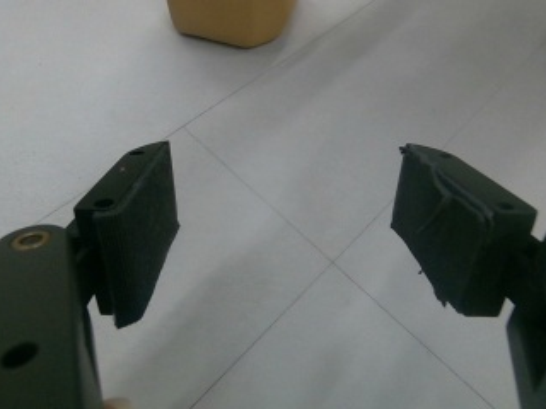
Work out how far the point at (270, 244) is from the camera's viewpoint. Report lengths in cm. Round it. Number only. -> 15
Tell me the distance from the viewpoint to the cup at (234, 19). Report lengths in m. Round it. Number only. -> 0.18
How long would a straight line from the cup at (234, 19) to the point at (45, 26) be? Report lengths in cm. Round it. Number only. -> 11
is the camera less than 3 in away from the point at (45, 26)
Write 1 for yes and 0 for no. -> 0
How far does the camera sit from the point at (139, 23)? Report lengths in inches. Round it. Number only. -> 8
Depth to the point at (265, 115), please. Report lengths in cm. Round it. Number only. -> 18
